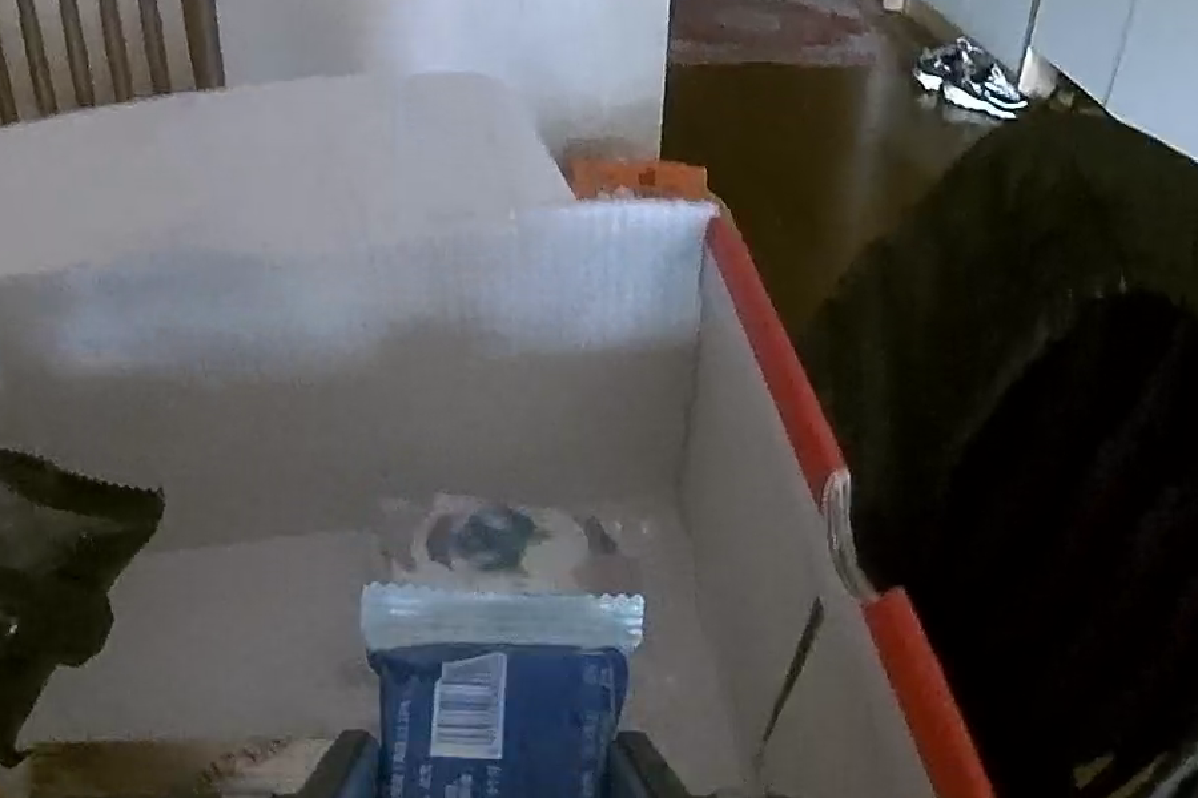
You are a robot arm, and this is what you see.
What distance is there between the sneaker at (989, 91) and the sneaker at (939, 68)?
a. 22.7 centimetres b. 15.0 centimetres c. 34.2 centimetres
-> b. 15.0 centimetres
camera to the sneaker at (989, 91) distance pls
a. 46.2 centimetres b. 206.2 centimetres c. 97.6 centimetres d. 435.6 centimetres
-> b. 206.2 centimetres
